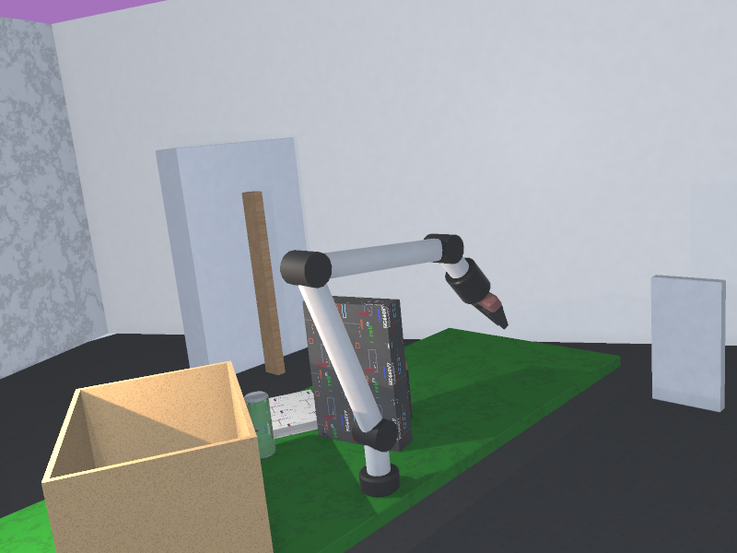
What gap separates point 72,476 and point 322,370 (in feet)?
1.990

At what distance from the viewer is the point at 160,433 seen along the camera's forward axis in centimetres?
136.1

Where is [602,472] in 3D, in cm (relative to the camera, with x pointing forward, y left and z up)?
(270.9, -94.6, -79.0)

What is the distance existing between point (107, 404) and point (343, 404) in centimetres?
47.6

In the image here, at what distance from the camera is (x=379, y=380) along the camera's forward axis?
1.377 metres

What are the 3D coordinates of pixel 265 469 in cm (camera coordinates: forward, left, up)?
(137.4, 21.0, -39.5)

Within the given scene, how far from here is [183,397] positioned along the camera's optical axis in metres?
1.362

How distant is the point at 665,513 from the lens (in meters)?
2.391

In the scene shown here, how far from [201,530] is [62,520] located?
19.5cm

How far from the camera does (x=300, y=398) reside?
1.679 meters

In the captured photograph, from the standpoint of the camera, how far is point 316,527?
1149mm

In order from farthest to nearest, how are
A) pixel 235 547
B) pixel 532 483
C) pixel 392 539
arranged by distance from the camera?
1. pixel 532 483
2. pixel 392 539
3. pixel 235 547

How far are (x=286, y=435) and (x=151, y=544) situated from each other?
0.550 meters

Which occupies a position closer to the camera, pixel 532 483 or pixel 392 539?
pixel 392 539

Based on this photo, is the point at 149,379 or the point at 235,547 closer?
the point at 235,547

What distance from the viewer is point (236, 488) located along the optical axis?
3.329 feet

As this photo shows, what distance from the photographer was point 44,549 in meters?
1.165
